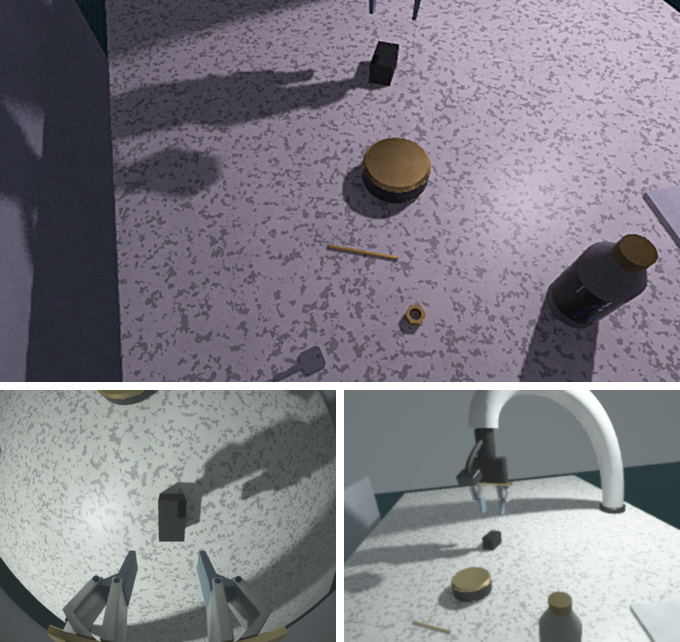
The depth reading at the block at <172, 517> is 18.3 cm.
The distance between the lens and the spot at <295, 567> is 27.2 cm.
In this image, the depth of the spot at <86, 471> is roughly 19.5 cm.
